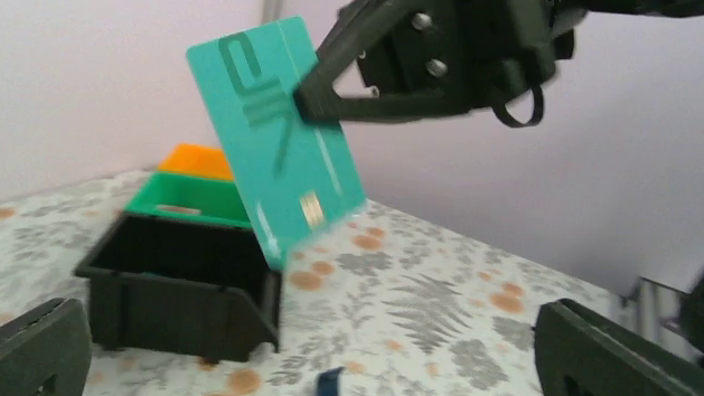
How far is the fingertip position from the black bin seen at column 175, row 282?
It's 33.1 cm.
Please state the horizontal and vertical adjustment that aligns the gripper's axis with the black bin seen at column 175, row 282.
The gripper should go 11.2 cm left and 19.5 cm down.
